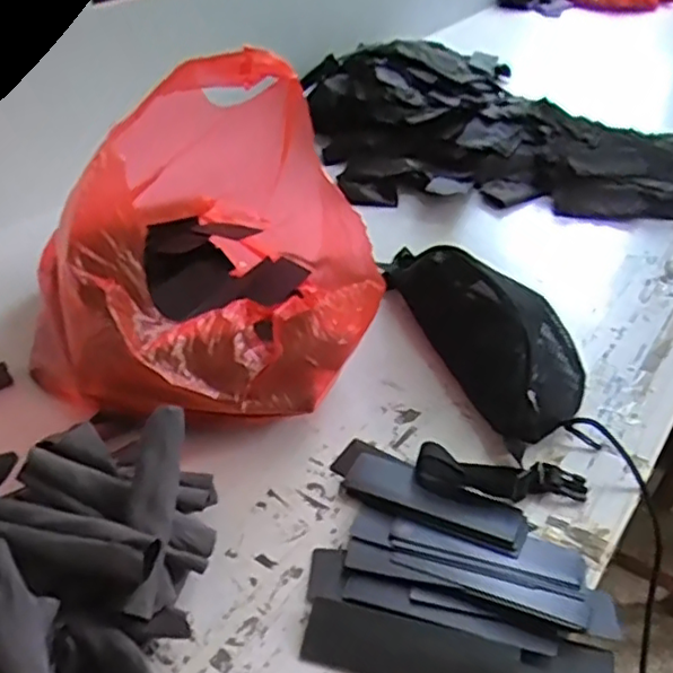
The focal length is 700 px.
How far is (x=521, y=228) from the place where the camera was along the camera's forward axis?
102.8cm

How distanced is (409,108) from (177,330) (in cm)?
68.4

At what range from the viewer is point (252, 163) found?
82.5 centimetres

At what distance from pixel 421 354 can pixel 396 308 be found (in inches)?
2.73

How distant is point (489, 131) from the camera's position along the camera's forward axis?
3.724ft

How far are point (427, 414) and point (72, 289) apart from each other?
0.355 m

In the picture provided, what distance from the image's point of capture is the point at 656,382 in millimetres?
739

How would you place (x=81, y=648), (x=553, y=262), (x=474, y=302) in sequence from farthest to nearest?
(x=553, y=262), (x=474, y=302), (x=81, y=648)

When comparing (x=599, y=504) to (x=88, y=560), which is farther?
(x=599, y=504)

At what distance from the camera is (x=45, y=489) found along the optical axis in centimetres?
50.1

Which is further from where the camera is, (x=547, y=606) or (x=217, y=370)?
(x=217, y=370)

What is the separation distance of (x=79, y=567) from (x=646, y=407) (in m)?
0.548

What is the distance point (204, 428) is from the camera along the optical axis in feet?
2.100

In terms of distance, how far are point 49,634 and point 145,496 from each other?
0.107 meters

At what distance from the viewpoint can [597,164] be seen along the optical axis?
3.307 feet

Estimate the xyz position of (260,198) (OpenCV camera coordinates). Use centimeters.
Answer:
(-9.2, -16.8, 84.6)

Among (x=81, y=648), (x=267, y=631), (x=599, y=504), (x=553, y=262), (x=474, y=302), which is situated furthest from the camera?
(x=553, y=262)

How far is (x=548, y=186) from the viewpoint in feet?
3.398

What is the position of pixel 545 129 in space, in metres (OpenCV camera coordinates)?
(0.338, -0.334, 1.124)

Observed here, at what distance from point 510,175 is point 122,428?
701mm

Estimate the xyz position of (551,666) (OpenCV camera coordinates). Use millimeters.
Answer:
(150, 230, 486)

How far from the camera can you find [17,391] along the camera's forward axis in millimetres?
709
